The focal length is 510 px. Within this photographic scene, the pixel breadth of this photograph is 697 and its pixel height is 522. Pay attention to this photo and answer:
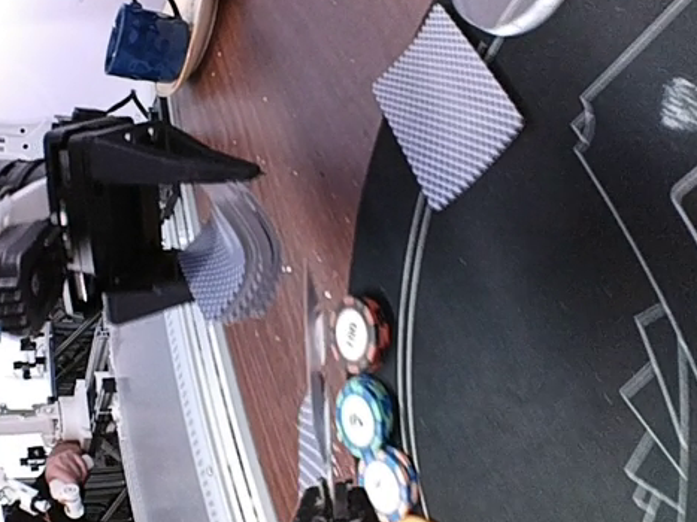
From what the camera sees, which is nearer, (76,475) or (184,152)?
(184,152)

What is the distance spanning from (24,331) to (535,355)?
0.190 meters

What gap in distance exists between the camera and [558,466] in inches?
6.80

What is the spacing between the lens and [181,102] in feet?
1.877

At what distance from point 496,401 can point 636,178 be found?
0.344 feet

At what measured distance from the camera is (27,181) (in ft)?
0.765

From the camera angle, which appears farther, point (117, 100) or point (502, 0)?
point (117, 100)

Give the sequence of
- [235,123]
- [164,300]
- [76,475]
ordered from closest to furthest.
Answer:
[164,300], [235,123], [76,475]

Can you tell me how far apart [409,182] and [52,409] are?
44.33 inches

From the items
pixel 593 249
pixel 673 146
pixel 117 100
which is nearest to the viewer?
pixel 673 146

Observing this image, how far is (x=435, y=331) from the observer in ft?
0.756

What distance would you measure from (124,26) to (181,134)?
338mm

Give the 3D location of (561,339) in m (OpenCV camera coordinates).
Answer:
(0.079, 0.030, 0.177)

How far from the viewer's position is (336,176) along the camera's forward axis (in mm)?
303

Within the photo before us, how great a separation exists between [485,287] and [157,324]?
503 mm

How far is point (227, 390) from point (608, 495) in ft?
1.108

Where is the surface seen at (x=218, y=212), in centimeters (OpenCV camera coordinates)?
(-5.2, -1.9, 19.7)

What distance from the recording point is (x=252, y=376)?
15.28 inches

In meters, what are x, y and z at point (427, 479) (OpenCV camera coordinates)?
(0.039, 0.106, 0.228)

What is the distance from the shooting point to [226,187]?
21.3 centimetres

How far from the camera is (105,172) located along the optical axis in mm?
208

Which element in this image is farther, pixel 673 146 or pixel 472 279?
pixel 472 279

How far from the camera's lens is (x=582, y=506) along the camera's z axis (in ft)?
0.532
